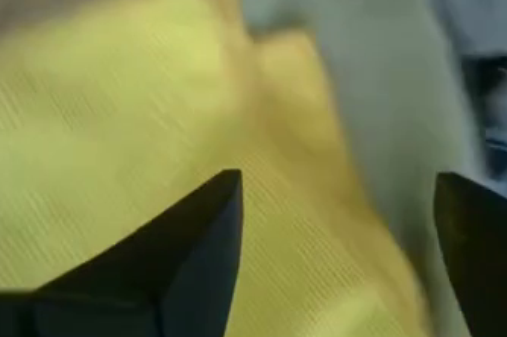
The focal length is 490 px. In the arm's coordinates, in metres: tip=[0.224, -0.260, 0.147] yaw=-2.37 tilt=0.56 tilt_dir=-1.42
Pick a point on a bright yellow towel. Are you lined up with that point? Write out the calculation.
Bright yellow towel: at (79, 138)
Going straight down, the gripper lands at: (248, 189)
Offset right in the picture: about -0.058 m
Offset up in the picture: about 0.018 m
Picture right, in the arm's axes = (cos(yaw), sin(yaw)) = (cos(-2.37), sin(-2.37)) = (-0.717, -0.697)
Picture up, in the arm's axes = (-sin(yaw), cos(yaw)) = (0.697, -0.717)
Move = offset right * picture right + offset up * picture up = -0.058 * (-0.717, -0.697) + 0.018 * (0.697, -0.717) = (0.054, 0.028) m
Goal = tip + move = (0.224, -0.260) + (0.054, 0.028) = (0.278, -0.232) m
Length of the move = sqrt(0.054^2 + 0.028^2) = 0.061 m
Lined up (within 0.02 m)? 0.061 >= 0.02, so no
